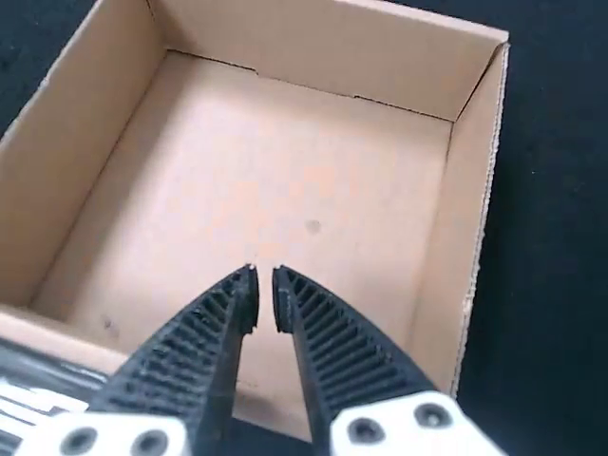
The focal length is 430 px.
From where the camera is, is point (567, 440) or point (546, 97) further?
point (546, 97)

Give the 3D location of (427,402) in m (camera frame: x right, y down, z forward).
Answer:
(0.024, 0.033, 0.081)

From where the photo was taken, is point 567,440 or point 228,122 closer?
point 567,440

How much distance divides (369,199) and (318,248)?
3.7 centimetres

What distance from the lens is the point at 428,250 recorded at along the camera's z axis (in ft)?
0.679

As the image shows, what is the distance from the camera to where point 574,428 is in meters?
0.177

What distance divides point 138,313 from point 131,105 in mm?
114

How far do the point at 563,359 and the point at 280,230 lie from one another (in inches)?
5.47

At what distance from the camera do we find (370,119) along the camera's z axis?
23.8 cm

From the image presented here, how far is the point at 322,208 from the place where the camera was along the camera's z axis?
21.8cm

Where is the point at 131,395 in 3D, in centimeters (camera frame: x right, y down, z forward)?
(-3.3, 3.4, 8.5)

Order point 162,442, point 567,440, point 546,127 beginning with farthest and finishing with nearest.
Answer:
1. point 546,127
2. point 567,440
3. point 162,442

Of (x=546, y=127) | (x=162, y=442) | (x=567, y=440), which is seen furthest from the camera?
(x=546, y=127)

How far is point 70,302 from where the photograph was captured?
20.2cm

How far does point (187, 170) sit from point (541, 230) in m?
0.181

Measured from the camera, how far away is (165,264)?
208mm

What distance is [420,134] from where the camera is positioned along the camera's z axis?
0.768 ft

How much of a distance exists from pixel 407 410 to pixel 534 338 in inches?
5.61

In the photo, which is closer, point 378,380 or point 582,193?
point 378,380

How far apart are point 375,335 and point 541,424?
0.126m

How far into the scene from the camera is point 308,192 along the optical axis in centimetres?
22.1

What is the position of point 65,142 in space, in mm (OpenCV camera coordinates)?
(-105, -37, 195)

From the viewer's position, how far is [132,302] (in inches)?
7.92
